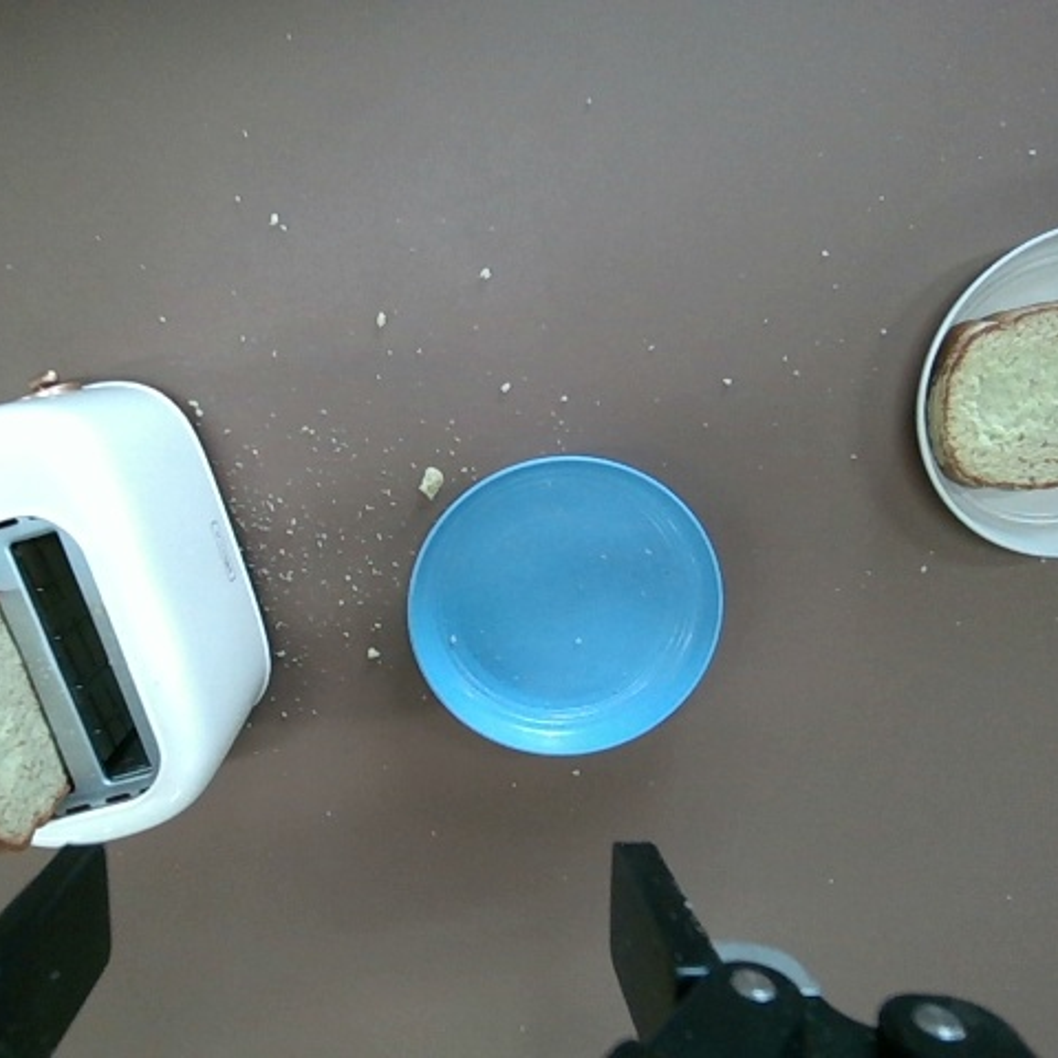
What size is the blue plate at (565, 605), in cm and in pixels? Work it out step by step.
Physical size ≈ 19.8 cm
Opposite edges: (408, 606), (724, 606)
Apparent size = 724 - 408 = 316 px
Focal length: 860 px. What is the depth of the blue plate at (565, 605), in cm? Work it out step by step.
Depth = focal length · physical size / apparent size = 860 · 19.8 / 316 = 53.9 cm
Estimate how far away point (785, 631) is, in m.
0.56
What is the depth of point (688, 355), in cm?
52.3
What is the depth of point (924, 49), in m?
0.48
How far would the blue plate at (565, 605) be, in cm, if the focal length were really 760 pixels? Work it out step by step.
Depth = focal length · physical size / apparent size = 760 · 19.8 / 316 = 47.6 cm
